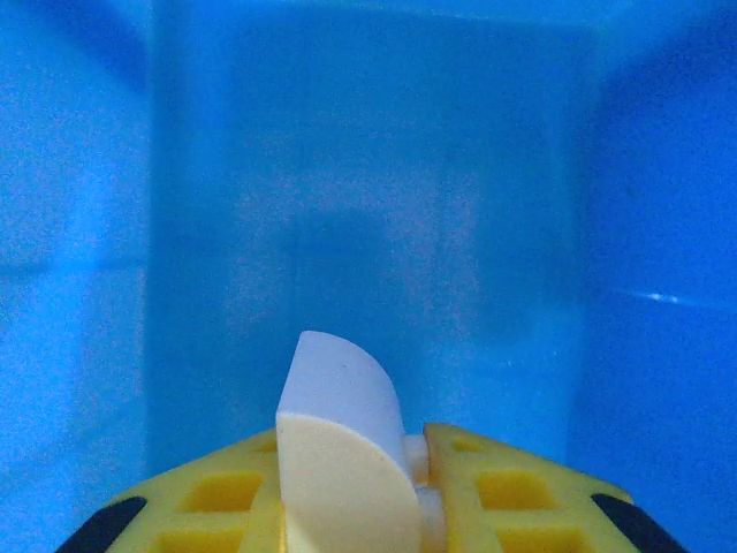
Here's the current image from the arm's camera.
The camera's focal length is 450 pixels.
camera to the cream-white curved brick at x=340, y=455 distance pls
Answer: 6.3 centimeters
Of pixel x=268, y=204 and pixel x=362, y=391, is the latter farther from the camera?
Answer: no
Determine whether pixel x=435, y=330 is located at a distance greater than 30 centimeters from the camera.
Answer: no
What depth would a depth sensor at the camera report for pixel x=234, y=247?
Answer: 12.5 centimeters
